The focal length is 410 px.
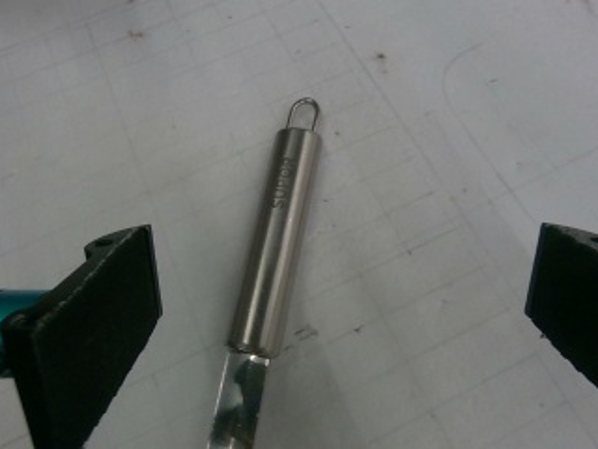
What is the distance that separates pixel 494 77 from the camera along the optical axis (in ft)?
0.675

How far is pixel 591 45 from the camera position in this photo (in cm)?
20.9

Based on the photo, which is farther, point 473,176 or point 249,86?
point 249,86

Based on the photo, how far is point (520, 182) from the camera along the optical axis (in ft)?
0.608

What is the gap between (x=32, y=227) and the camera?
0.627ft

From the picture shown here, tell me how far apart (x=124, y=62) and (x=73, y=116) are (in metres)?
0.041

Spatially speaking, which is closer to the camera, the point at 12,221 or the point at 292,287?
the point at 292,287

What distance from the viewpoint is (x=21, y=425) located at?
0.162m

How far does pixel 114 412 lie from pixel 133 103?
0.486ft

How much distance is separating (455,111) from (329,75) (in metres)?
0.066

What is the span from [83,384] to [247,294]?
0.316ft

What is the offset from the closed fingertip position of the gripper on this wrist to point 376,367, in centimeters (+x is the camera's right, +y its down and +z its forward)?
(2.2, 5.1, 4.9)

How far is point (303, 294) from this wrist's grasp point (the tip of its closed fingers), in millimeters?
66

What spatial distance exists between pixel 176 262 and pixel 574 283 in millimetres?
150

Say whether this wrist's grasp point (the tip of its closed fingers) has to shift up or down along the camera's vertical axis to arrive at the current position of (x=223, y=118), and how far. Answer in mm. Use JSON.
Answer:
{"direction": "up", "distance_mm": 60}

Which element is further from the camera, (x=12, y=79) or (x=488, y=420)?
(x=12, y=79)

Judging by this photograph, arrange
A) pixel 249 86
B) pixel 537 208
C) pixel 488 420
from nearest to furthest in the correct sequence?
pixel 488 420 → pixel 537 208 → pixel 249 86

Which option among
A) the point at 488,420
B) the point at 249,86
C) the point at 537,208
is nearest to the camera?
the point at 488,420

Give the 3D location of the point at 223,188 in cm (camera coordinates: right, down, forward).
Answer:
(-3.6, -1.7, 19.3)

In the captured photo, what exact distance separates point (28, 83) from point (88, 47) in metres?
0.038

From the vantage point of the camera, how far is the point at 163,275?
0.179 metres

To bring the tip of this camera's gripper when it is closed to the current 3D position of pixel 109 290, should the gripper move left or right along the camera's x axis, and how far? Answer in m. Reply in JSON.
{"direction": "left", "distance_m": 0.044}

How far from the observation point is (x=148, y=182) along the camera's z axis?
0.196 m

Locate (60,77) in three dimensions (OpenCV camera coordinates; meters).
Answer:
(-0.131, -0.080, 0.221)

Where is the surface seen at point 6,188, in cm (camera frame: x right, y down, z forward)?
(-14.5, -1.8, 19.9)

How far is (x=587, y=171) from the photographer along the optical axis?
7.29 inches

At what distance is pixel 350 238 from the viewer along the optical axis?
181 millimetres
